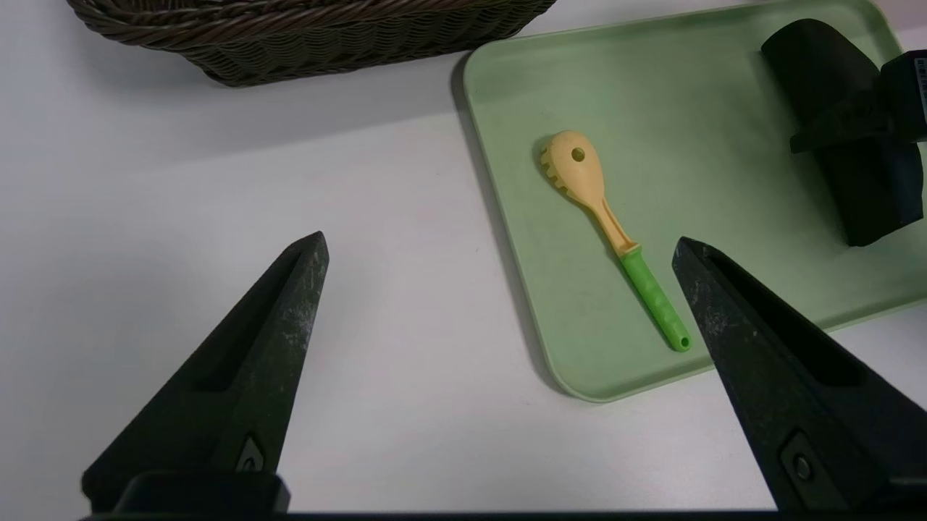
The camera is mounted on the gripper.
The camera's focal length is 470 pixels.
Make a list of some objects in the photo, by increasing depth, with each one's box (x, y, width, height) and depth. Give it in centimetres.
brown wicker basket: [67, 0, 488, 86], 25.0 cm
yellow green spaghetti spoon: [540, 131, 151, 221], 31.9 cm
green plastic tray: [464, 0, 463, 402], 36.2 cm

